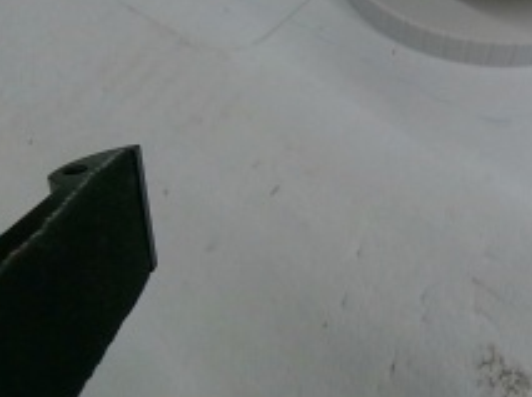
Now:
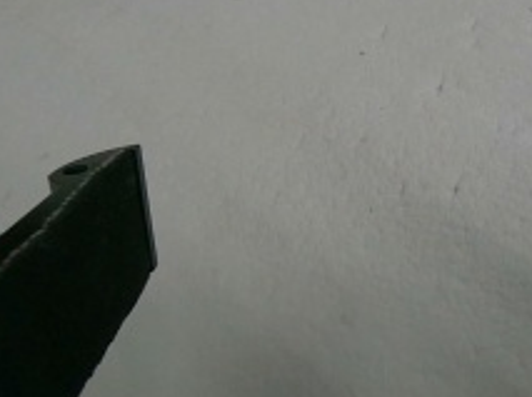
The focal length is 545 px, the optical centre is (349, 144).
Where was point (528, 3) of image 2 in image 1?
[470, 271]
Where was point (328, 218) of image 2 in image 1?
out of view
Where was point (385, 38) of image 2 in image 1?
[346, 307]
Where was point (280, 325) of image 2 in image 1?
out of view
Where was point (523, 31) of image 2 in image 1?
[465, 304]
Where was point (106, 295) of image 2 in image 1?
on the gripper
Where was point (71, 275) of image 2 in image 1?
on the gripper
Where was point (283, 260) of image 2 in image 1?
out of view
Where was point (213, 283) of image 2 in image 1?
out of view
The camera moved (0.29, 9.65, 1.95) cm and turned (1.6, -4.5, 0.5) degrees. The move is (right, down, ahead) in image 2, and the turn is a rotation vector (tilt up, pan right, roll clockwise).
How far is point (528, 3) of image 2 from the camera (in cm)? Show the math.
Match in image 1: (470, 271)
Lens distortion: small
With the camera's turn undone = (470, 271) rotated by (-1.6, 4.5, -0.5) degrees = (518, 289)
Parallax in y = 289 − 3 = 286 px
Pixels from centre = 289 − 144 = 145 px
Depth = (focal length × move down − pixels from centre × move ahead) / parallax = (545 × 9.65 − 145 × 1.95) / 286 = (5259.25 − 282.75) / 286 = 4976.5 / 286 = 17.4 cm
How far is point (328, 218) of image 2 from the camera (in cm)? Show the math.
Match in image 1: out of view, so can't triangulate
Depth by eye ≈ 13.9 cm
